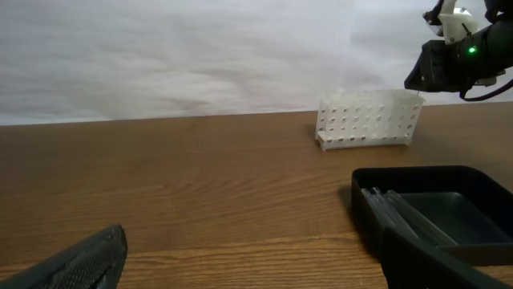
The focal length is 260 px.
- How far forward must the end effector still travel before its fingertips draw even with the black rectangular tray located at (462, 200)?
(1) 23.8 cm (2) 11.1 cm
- 1
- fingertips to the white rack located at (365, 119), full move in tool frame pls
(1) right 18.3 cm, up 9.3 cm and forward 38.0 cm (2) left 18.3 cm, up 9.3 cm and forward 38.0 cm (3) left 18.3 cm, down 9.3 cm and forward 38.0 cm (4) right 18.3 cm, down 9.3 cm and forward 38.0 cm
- 4
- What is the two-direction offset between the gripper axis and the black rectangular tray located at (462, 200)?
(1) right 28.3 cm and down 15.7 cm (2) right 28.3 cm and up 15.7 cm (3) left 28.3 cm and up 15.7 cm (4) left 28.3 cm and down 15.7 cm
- 1
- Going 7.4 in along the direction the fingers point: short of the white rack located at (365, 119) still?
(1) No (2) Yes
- 2
